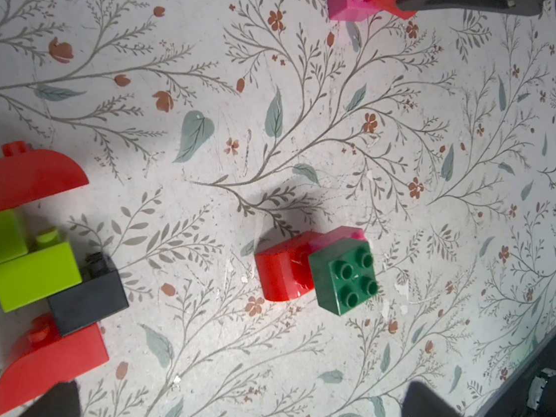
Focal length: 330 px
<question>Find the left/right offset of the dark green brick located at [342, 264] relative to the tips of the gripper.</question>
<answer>Just about 5.9 cm to the right.</answer>
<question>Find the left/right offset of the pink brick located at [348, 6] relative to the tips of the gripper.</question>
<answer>Just about 7.8 cm to the right.</answer>
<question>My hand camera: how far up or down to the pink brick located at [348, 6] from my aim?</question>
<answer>Target offset 10.0 cm up.</answer>
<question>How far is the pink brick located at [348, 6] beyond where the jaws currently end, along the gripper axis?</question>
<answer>Roughly 20.3 cm.</answer>
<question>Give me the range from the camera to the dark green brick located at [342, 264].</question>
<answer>The depth is 18.4 cm.</answer>
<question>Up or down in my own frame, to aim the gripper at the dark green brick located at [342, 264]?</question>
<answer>It's down in the gripper's frame.</answer>
